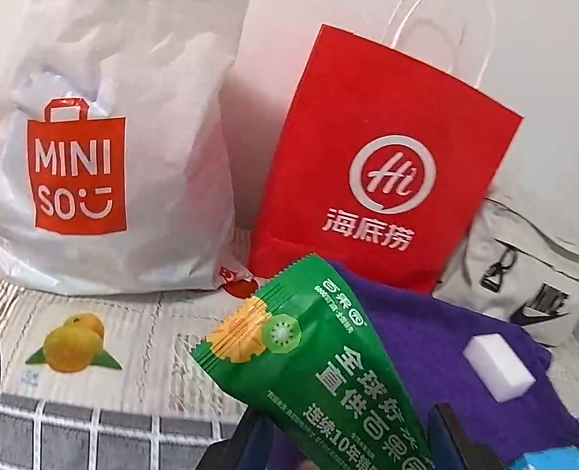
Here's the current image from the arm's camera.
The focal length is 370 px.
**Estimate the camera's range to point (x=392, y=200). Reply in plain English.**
Depth: 36.4 cm.

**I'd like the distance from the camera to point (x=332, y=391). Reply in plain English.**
Somewhere near 9.2 cm.

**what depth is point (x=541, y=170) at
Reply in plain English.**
It's roughly 51.8 cm from the lens.

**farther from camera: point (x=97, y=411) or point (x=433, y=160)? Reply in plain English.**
Point (x=433, y=160), by depth.

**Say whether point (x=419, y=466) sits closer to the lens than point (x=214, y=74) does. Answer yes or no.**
yes

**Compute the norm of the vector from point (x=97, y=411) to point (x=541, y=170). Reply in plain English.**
Estimated: 68.4 cm.

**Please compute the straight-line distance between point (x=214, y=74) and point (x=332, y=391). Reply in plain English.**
I'd say 21.9 cm.

